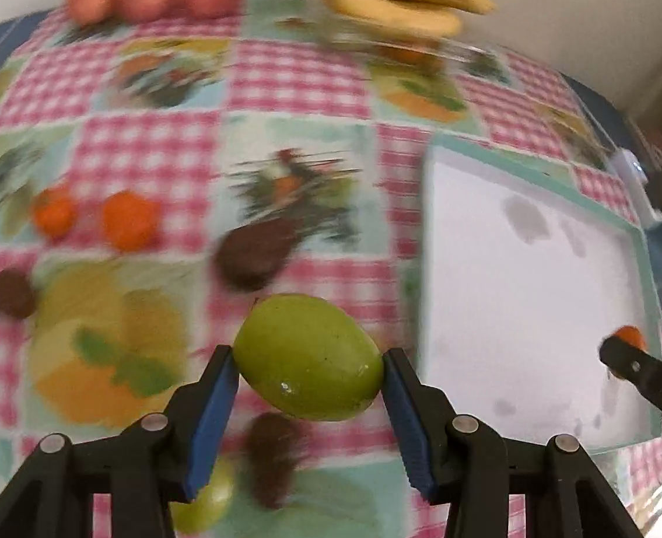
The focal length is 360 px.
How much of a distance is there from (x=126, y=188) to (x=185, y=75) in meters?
0.125

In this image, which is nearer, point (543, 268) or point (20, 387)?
point (20, 387)

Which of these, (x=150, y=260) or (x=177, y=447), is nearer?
(x=177, y=447)

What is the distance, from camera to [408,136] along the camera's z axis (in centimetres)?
28.5

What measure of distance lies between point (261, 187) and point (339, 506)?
0.212m

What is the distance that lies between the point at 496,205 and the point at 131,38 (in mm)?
401

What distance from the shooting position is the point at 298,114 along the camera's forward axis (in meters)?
0.269

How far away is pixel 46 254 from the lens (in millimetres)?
186

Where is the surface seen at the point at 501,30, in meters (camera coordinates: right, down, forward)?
(0.267, -0.356, 0.410)

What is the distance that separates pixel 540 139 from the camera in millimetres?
334

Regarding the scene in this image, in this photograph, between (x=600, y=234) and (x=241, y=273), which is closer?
(x=241, y=273)

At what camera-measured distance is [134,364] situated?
0.179 metres

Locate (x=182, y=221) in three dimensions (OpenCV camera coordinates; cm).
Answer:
(-9.7, -3.1, 21.9)

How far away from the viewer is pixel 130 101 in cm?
24.3

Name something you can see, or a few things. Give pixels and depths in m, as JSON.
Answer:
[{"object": "tablecloth", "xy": [160, 153], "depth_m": 0.233}, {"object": "green mango", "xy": [310, 355], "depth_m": 0.099}]

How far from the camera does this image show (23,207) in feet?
0.630

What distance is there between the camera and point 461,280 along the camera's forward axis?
24.4cm

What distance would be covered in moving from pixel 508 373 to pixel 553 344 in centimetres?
5.6
